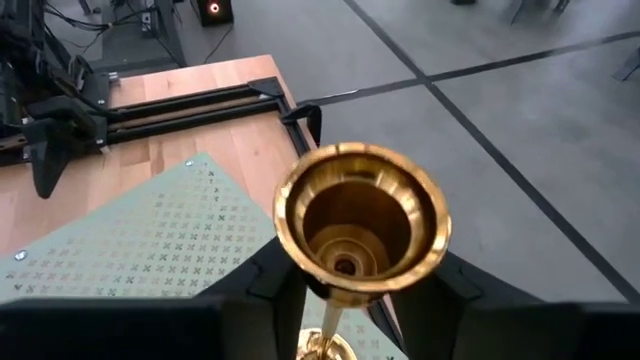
- Specify the displacement of the fingertips to the gold cup, resolved along the gripper's left-right, up-down and forward-back axes.
- Left 7 millimeters, up 24 millimeters, back 18 millimeters.
